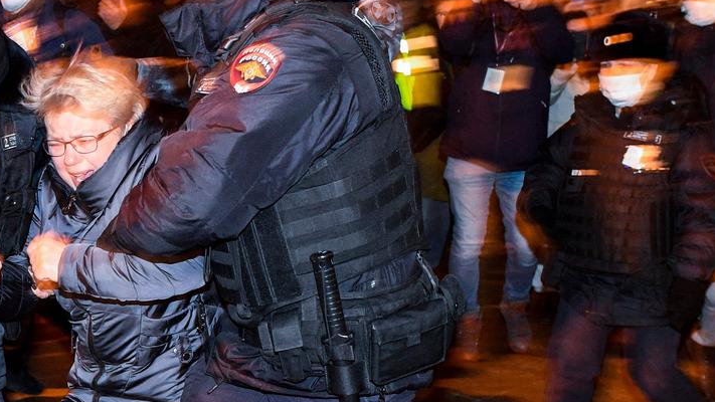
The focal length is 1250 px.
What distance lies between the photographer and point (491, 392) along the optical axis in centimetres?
582

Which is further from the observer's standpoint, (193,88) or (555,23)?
(555,23)

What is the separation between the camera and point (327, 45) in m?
2.51

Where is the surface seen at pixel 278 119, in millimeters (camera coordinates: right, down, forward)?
(-154, -159, 2413)

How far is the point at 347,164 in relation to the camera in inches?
102

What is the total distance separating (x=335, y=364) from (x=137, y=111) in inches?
35.3

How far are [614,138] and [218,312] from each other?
76.6 inches

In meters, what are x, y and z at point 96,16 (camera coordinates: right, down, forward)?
(-1.49, -1.05, 7.11)

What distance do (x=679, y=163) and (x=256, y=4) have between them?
221 cm

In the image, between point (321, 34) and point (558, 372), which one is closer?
point (321, 34)

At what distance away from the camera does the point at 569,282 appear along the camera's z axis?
178 inches

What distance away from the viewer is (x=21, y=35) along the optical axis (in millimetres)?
5311

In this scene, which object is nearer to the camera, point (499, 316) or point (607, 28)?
point (607, 28)

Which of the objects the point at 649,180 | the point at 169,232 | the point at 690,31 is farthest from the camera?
the point at 690,31

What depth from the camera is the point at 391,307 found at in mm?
2649

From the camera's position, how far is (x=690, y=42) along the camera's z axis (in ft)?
17.6

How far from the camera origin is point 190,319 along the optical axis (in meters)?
3.12

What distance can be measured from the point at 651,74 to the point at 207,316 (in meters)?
2.07

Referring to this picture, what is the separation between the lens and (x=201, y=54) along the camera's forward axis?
2717 millimetres

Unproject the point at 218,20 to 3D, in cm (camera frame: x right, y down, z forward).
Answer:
(-29, -38, 264)

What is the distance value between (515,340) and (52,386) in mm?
2302

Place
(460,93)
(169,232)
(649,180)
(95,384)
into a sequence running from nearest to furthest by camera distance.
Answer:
(169,232), (95,384), (649,180), (460,93)

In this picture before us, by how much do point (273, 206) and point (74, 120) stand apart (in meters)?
0.66
